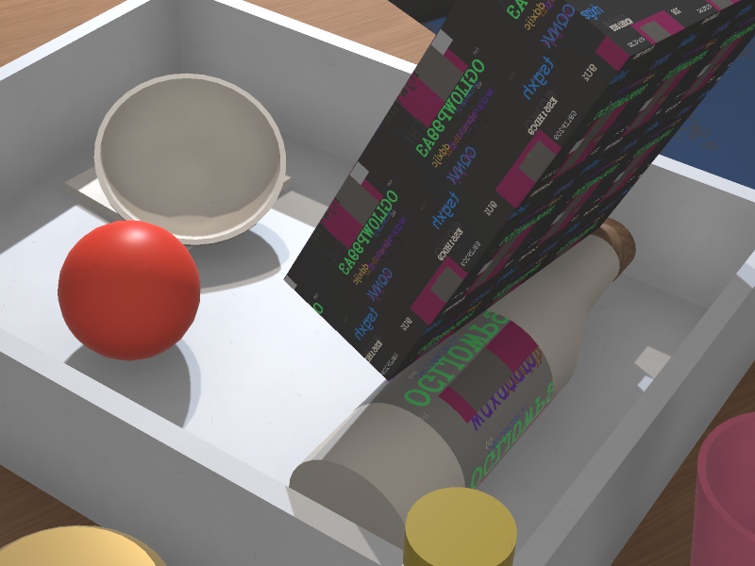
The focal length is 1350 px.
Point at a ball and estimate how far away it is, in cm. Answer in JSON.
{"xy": [128, 291], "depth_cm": 60.8}
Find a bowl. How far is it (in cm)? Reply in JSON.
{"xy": [191, 158], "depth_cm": 74.1}
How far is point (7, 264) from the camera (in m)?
0.70
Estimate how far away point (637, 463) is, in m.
0.54
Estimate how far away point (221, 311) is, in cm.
68.2
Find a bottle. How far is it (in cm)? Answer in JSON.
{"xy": [464, 395], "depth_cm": 55.8}
